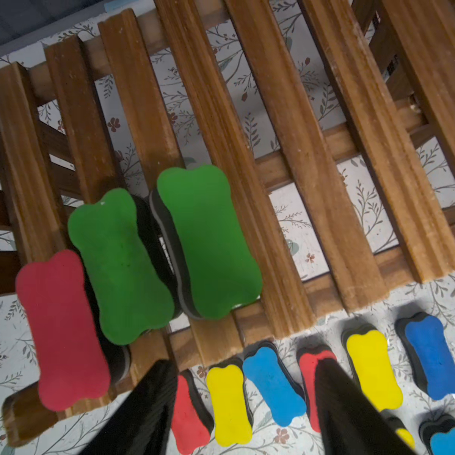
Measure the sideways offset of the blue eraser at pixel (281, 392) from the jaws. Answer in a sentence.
The horizontal offset in the image from the tool tip to the blue eraser at pixel (281, 392) is 3.9 cm right.

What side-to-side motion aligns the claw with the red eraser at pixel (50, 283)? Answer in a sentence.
Seen from the wrist camera, the red eraser at pixel (50, 283) is offset from the fingertips by 9.8 cm left.

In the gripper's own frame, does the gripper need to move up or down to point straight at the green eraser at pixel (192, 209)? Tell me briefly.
The gripper should go up.

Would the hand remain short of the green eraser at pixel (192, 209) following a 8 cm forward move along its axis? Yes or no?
no

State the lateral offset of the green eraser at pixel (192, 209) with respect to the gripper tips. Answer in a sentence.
The left-right offset of the green eraser at pixel (192, 209) with respect to the end effector is 2.4 cm left.

